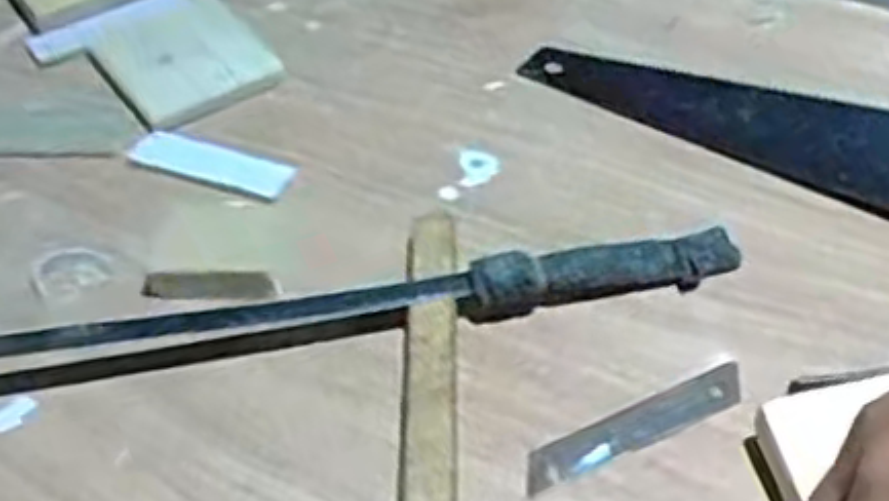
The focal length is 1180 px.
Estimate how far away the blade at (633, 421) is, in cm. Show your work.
Edge pixels: (527, 478), (739, 380)
Actual size: about 8.6 cm
Size in the image = sqrt((739 - 527)^2 + (478 - 380)^2) = 234 px
Depth = focal length * actual size / size in the image = 1180 * 8.6 / 234 = 43.4 cm
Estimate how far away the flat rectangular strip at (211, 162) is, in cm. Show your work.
Edge pixels: (134, 142), (288, 186)
Actual size: about 7.3 cm
Size in the image = sqrt((288 - 134)^2 + (186 - 142)^2) = 160 px
Depth = focal length * actual size / size in the image = 1180 * 7.3 / 160 = 53.8 cm
